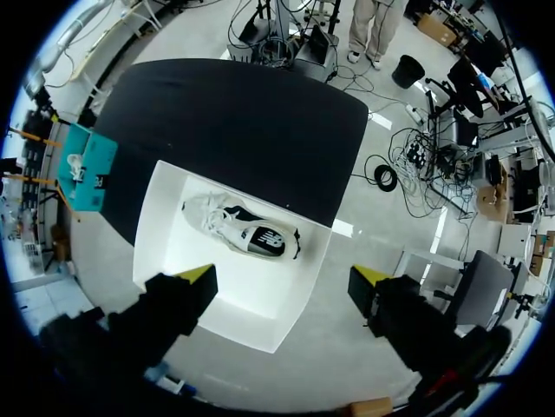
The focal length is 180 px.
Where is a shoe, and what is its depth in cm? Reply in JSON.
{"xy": [220, 216], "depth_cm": 37.1}
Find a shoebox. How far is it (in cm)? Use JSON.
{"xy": [263, 295], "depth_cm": 44.2}
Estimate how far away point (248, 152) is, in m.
0.452
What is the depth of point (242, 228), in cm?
35.2
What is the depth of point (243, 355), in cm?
119.0
